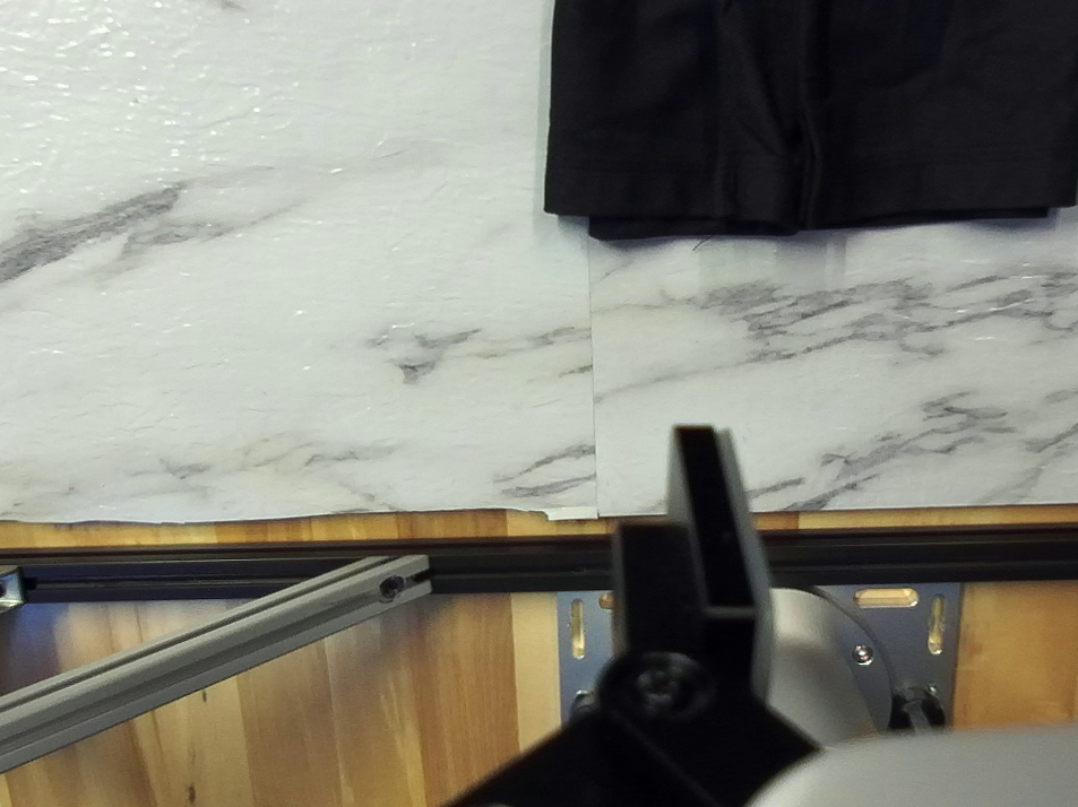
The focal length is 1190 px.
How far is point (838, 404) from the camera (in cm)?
52.0
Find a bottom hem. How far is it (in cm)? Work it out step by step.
Position in the image: (820, 209)
Opposite edges: (545, 203), (1077, 193)
Apparent size = √((1077 − 545)² + (203 − 193)²) = 532 px
True size ≈ 21.0 cm
Depth = focal length × true size / apparent size = 1190 × 21.0 / 532 = 47.0 cm
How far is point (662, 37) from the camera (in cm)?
46.3
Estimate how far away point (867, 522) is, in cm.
54.0
